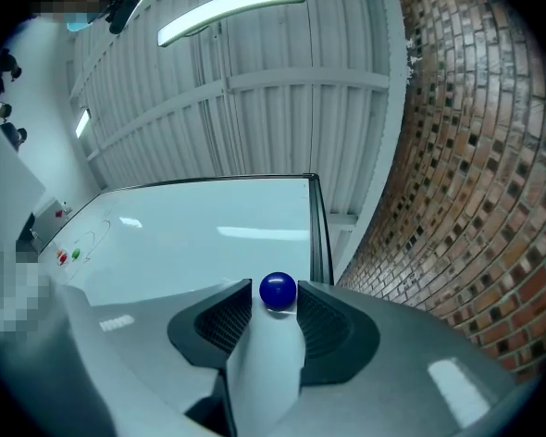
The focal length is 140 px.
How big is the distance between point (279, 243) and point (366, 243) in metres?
1.380

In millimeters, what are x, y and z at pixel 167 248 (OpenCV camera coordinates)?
(-128, 37, 145)

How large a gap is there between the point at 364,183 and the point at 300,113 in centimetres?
101.8

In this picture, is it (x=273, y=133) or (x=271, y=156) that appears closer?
(x=273, y=133)

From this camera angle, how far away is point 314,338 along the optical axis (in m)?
0.073

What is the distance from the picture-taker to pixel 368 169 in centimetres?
128.1

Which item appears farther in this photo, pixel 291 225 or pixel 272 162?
pixel 272 162

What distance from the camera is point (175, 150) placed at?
153.5 centimetres

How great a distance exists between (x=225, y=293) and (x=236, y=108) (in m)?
1.582

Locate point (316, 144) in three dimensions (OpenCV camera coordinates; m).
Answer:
(0.426, -0.728, 1.254)

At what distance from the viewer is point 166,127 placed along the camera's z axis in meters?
1.337

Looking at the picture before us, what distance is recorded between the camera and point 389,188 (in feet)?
2.880

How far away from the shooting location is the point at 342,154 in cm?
125.1

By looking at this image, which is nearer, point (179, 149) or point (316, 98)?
point (316, 98)

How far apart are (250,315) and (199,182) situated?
308 millimetres

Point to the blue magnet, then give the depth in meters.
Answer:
[279,293], 0.103 meters

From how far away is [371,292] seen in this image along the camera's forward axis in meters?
0.963

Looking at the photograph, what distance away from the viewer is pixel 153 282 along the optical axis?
0.123 m
